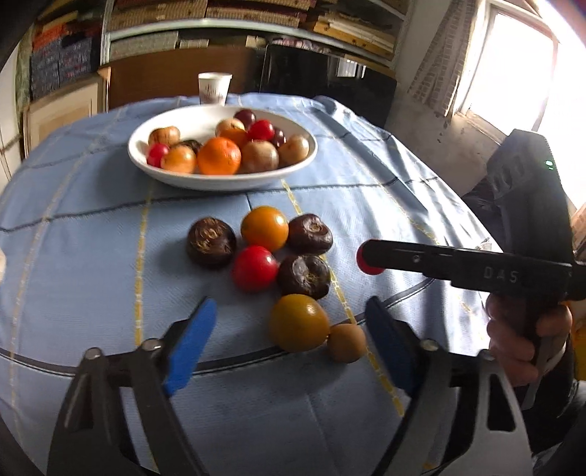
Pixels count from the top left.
**Question:** How far is the yellow fruit seen at (299, 322) from where the picture was taken?
**Answer:** 11.9 cm

**Question:** When you look at this photo, can you tell me which of the two, the point at (437, 227) or the orange seen at (219, 156), is positioned farther away from the camera that took it?
**Answer:** the point at (437, 227)

**Question:** How far does the brown cabinet seen at (175, 76) lie from the point of view of this shot?
**Answer:** 84.8 cm

**Question:** Who's farther from the camera here, the point at (463, 125) or the paper cup seen at (214, 87)?
**Answer:** the point at (463, 125)

**Question:** 7 cm — is the point at (283, 318) closer than that to the camera? Write 1 for yes and 0 for no.
**Answer:** 0

**Question:** Find the depth of the point at (340, 135).
**Answer:** 43.3 cm

**Question:** checking depth order, the point at (376, 281) or the point at (125, 322) nearer the camera?
**Answer:** the point at (125, 322)

